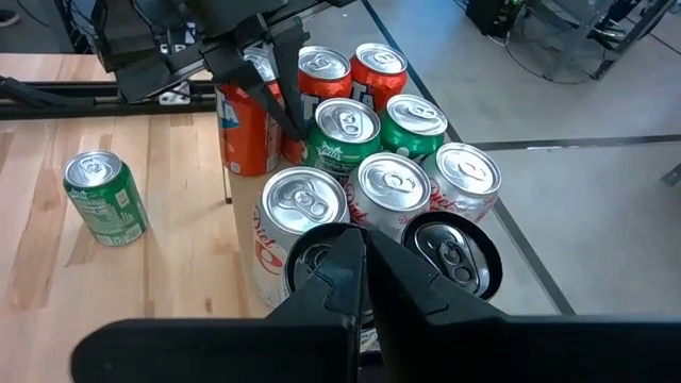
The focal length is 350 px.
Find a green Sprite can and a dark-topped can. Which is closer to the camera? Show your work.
Green Sprite can: at (412, 118), depth ≈ 29.8 cm
Dark-topped can: at (443, 237), depth ≈ 18.2 cm
Comparison: 18.2 < 29.8
Closer: dark-topped can
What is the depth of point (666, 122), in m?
2.70
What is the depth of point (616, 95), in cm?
285.4
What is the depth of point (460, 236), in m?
0.18
